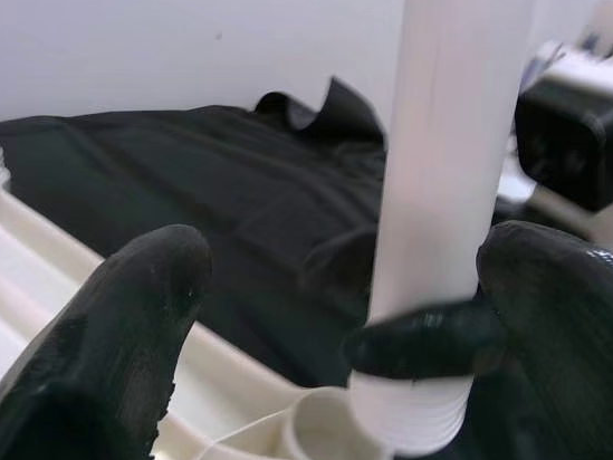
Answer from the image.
Find the distance between point (x=310, y=261) and the camera.
Around 0.197m.
Between point (x=16, y=335) and point (x=607, y=260), which is nearer the lens?
Point (x=607, y=260).
Find the depth of point (x=213, y=365).
Around 0.259m.
